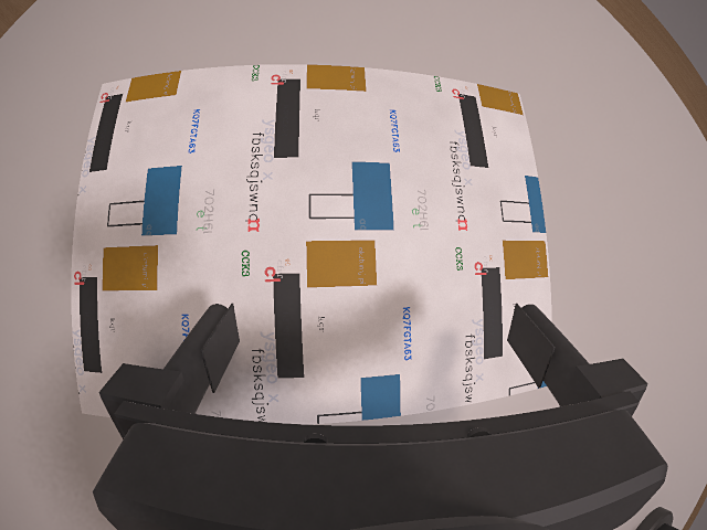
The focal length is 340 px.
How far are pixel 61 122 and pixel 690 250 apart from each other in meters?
0.581

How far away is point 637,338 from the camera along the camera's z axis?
0.696ft

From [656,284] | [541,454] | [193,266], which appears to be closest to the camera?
[541,454]

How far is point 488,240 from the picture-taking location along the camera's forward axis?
192mm

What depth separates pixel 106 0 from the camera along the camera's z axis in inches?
6.48

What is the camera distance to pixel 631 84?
0.250 m

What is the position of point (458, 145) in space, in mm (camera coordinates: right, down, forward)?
(66, -75, 196)

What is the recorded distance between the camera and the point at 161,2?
0.566ft

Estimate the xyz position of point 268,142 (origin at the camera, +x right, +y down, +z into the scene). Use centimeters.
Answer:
(-4.7, -6.8, 17.6)

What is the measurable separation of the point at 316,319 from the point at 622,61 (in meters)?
0.429

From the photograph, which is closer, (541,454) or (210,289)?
(541,454)

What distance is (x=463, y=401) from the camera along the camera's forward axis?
18.0cm

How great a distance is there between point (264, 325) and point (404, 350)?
7.5 centimetres

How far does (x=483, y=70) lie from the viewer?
20.8cm

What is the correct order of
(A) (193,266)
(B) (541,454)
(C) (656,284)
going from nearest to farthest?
(B) (541,454)
(A) (193,266)
(C) (656,284)

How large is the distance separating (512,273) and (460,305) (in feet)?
0.137

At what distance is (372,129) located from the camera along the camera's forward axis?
187mm

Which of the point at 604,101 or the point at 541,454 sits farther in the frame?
the point at 604,101

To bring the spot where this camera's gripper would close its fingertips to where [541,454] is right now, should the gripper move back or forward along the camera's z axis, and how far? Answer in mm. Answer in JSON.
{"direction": "back", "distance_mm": 73}

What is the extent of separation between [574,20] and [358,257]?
36.0 cm

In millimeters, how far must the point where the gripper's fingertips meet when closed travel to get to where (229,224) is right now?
96

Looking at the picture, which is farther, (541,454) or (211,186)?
(211,186)

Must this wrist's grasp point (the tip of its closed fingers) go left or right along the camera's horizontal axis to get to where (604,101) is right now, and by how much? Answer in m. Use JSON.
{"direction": "right", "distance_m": 0.229}

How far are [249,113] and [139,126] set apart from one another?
0.069 metres

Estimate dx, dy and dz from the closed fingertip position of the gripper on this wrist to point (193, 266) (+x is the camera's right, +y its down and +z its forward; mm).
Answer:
(-92, -22, 38)

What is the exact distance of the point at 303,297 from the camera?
171mm

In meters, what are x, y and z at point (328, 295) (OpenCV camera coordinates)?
(-0.013, 0.016, 0.173)
